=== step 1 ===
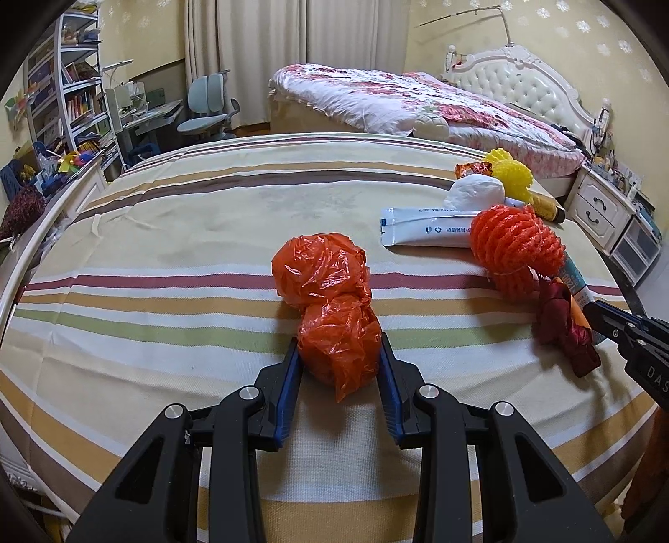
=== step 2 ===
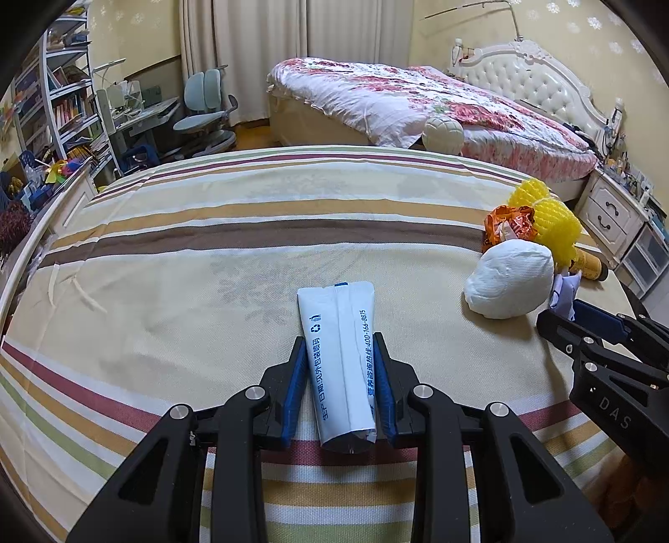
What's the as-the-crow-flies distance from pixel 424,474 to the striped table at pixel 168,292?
~17.5 cm
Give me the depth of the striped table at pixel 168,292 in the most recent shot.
~14.8 cm
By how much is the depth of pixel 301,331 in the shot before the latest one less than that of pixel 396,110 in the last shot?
40.9 cm
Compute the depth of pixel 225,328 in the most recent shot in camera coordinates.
~13.3 cm
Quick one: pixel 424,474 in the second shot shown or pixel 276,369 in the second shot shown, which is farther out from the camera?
pixel 276,369 in the second shot shown
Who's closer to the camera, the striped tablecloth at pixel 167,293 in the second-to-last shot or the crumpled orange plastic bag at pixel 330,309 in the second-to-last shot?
the crumpled orange plastic bag
